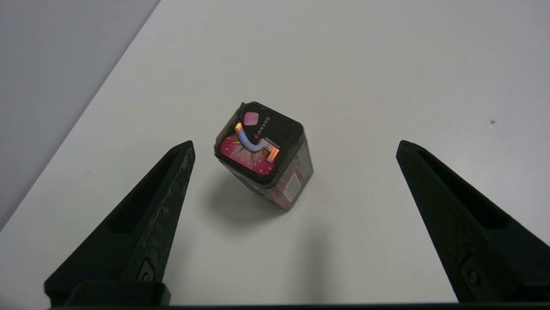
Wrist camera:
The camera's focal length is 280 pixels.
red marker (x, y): not in this picture
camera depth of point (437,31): 268 millimetres
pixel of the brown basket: brown basket not visible
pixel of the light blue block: light blue block not visible
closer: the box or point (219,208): the box
